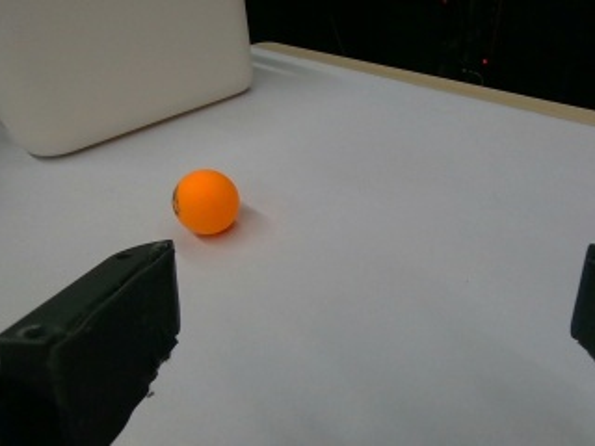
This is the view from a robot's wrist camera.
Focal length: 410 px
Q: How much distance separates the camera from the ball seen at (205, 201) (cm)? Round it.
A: 24 cm
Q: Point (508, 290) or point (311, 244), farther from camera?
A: point (311, 244)
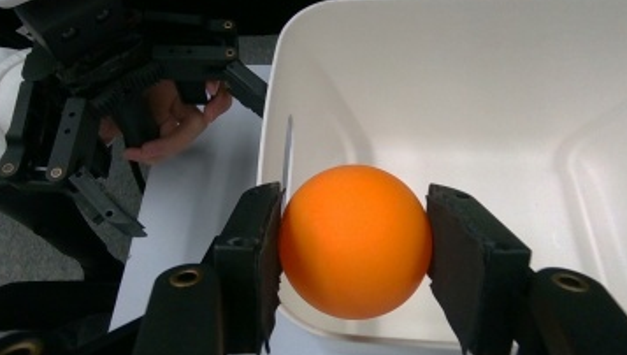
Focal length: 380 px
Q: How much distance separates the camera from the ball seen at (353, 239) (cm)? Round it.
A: 8 cm
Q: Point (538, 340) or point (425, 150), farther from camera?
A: point (425, 150)
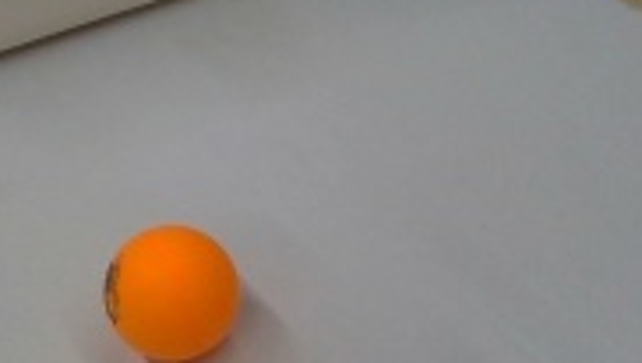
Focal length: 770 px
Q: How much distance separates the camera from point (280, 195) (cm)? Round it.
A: 29 cm
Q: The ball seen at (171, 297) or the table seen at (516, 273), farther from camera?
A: the table
